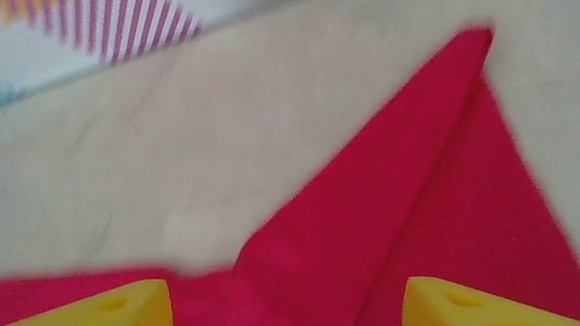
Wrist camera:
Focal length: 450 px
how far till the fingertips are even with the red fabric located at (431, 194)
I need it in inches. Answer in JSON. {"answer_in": 5.3}
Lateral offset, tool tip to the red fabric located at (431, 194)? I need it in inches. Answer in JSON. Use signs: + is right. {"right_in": 3.2}
